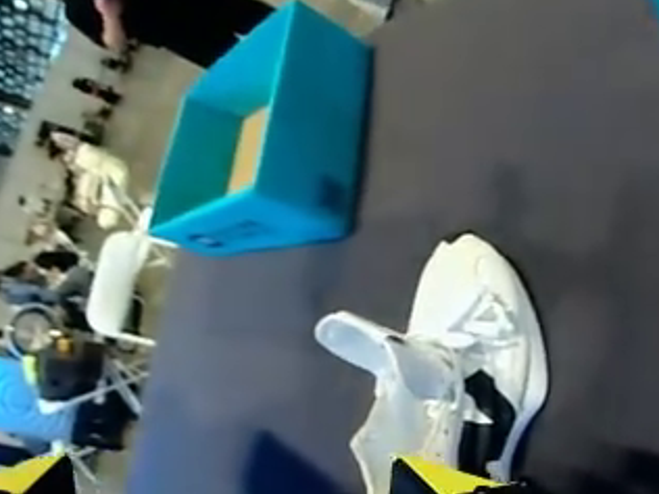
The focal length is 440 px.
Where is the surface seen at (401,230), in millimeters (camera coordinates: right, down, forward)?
(78, -19, 472)

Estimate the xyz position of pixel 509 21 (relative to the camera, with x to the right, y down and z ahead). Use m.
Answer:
(0.216, -0.256, 0.424)

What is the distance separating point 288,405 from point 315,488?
11.6 cm

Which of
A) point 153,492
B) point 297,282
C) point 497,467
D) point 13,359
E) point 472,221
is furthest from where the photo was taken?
point 13,359

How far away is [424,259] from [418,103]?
19.7 cm

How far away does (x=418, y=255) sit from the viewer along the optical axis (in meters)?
0.44

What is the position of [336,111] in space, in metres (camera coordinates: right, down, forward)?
(0.014, -0.171, 0.540)

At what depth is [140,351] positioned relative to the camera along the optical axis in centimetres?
283.1

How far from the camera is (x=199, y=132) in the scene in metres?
0.79

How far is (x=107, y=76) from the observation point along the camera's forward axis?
18.688ft

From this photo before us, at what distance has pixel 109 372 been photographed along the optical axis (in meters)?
2.57

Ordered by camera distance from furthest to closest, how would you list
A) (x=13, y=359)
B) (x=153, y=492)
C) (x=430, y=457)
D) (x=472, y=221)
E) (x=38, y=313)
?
(x=38, y=313) > (x=13, y=359) > (x=153, y=492) > (x=472, y=221) > (x=430, y=457)

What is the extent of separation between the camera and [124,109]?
18.208 ft

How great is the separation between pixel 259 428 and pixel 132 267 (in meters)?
1.29

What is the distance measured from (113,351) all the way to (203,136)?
239.3 centimetres

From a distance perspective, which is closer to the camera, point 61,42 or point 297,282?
point 297,282

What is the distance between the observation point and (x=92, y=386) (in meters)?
2.38

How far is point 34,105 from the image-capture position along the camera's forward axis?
526.6 cm

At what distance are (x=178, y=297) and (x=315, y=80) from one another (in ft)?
1.87

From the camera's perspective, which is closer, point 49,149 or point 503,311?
point 503,311

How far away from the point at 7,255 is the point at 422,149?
21.208 feet

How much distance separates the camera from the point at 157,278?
121.51 inches
